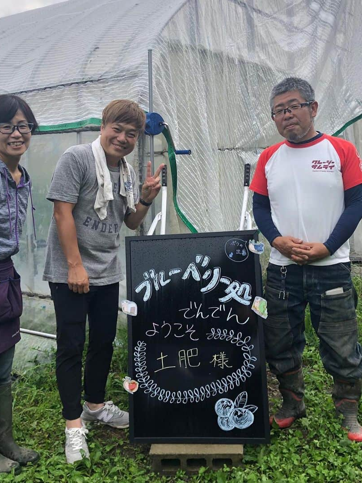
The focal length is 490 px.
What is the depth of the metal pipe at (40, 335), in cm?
443.0
